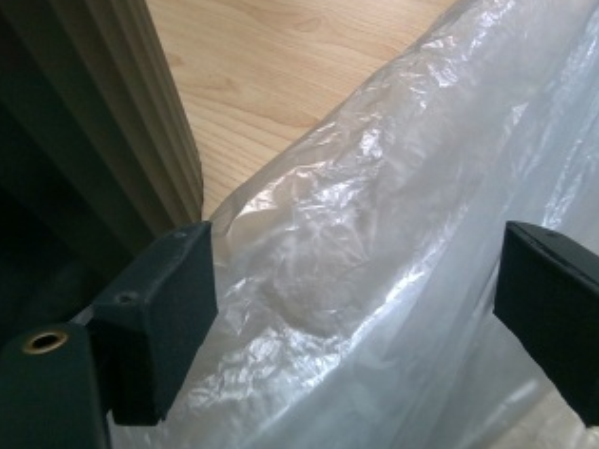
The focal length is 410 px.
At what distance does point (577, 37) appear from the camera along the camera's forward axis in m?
0.188

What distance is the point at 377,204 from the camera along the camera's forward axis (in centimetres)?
15.3

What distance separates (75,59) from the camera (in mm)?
82

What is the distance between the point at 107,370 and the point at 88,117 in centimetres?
5.3

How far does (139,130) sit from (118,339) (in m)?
0.062

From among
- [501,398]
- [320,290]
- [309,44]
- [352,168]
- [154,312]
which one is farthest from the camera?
[309,44]

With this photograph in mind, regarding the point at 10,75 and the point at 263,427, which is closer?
the point at 10,75

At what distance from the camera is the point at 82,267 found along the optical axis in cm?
10.2

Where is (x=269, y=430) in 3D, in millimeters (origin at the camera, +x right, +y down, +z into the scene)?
(-8, 58, 116)

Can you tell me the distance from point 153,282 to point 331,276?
7.8cm

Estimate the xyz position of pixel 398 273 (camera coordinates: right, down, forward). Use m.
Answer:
(0.033, 0.016, 0.138)

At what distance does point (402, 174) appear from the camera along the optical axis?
0.159m

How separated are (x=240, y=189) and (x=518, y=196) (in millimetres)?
103

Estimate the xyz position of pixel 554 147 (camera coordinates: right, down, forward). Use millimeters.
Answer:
(100, -30, 156)

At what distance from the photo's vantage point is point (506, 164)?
155 millimetres

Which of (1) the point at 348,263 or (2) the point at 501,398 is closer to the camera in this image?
(2) the point at 501,398

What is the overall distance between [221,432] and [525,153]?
0.477ft

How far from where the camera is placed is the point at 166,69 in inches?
4.69

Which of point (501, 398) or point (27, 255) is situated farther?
point (501, 398)

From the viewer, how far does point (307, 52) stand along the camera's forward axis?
0.204 metres

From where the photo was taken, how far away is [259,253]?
147 mm

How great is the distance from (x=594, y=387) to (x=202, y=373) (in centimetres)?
10.1

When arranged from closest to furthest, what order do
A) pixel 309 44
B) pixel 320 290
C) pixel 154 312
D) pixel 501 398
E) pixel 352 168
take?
pixel 154 312
pixel 501 398
pixel 320 290
pixel 352 168
pixel 309 44
